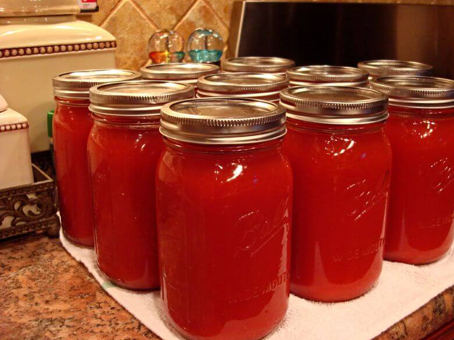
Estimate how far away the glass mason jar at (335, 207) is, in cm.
54.4
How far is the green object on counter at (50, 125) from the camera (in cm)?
78.0
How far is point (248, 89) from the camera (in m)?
0.613
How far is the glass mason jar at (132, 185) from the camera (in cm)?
56.1
